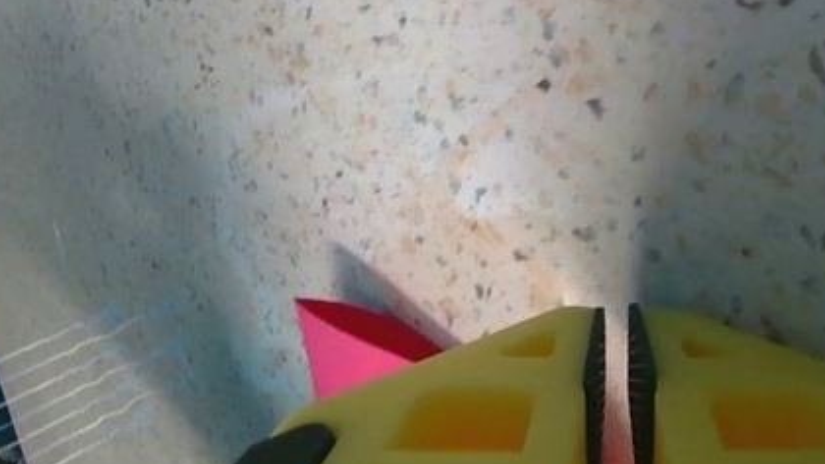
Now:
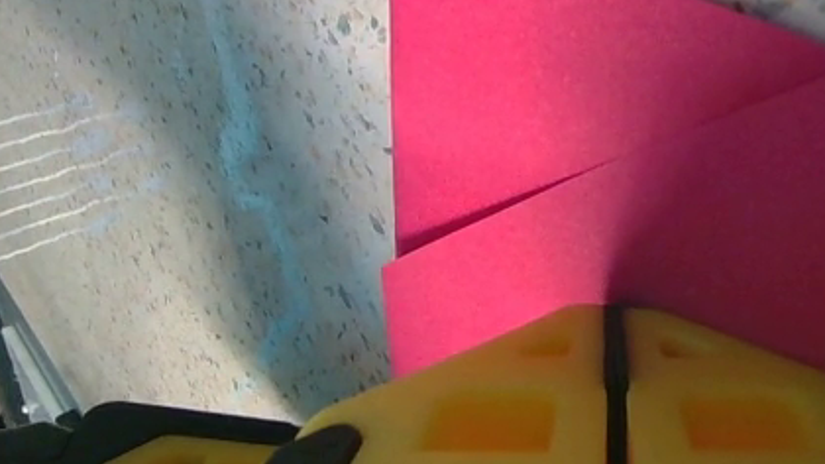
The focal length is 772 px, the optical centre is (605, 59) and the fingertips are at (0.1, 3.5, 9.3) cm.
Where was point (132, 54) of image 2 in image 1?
[147, 339]
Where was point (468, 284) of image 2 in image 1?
out of view
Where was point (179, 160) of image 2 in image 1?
[187, 421]
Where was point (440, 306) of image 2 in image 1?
out of view
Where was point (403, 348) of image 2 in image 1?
out of view
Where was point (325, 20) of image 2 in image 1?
[271, 350]
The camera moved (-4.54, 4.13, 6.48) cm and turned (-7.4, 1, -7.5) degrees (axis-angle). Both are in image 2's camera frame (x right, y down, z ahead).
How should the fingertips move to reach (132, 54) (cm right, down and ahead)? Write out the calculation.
In image 1: (147, 339)
Lens distortion: small
Corrected for the turn = (147, 339) rotated by (7.4, -1, 7.5) degrees = (118, 173)
Shift in y = 173 - 54 = 119 px
Pixels from centre = 173 - 59 = 114 px
Depth = (focal length × move down - pixels from centre × move ahead) / shift = (772 × 4.13 - 114 × 6.48) / 119 = (3188.36 - 738.72) / 119 = 2449.64 / 119 = 20.6 cm
Right of the camera ≈ -12.8 cm
Down from the camera ≈ -0.1 cm
Offset = (right, down, depth) - fingertips = (-12.8, -0.1, 20.6) - (0.1, 3.5, 9.3) = (-12.9, -3.6, 11.3) cm
Would the fingertips close on that exact spot? no
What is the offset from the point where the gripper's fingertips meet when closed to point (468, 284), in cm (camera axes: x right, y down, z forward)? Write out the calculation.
In image 1: out of view, so can't triangulate
Depth by eye ≈ 10.4 cm
Right of the camera = (x - centre x) × depth / focal length = (468 - 605) × 10.4 / 772 = -1.8 cm
Down from the camera = (y - centre y) × depth / focal length = (284 - 59) × 10.4 / 772 = 3.0 cm
Offset = (right, down, depth) - fingertips = (-1.8, 3.0, 10.4) - (0.1, 3.5, 9.3) = (-1.9, -0.5, 1.1) cm
Would the fingertips close on that exact spot? maybe
